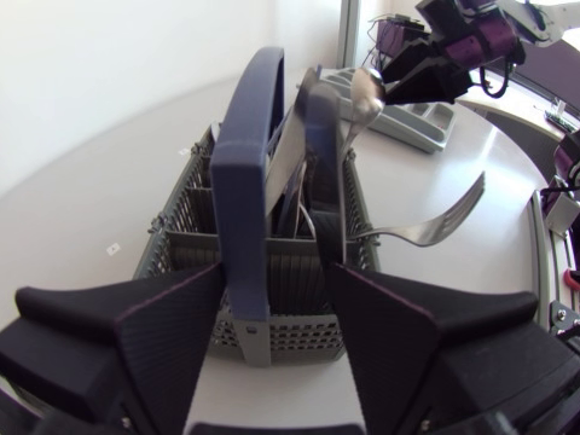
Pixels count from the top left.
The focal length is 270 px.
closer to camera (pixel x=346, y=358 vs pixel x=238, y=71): pixel x=346, y=358
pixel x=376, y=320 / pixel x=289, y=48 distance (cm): 114.3
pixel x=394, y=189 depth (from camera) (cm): 40.8
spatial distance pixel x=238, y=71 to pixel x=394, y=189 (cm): 69.7
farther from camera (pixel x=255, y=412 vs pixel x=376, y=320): pixel x=255, y=412
